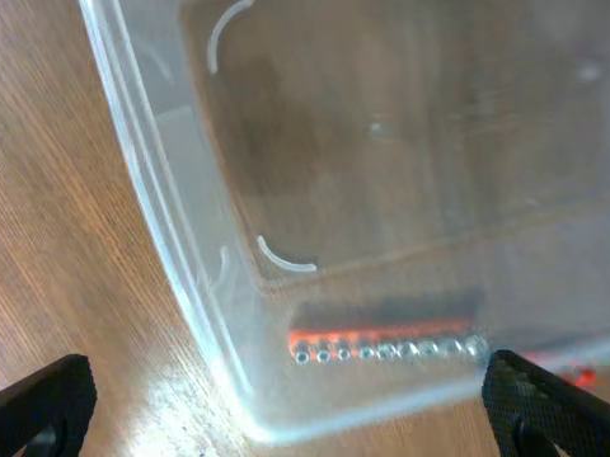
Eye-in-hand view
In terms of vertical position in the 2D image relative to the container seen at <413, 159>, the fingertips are further down.
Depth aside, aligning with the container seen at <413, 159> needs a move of 6.8 cm right and 0.6 cm up.
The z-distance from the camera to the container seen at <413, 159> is 23.0 cm.
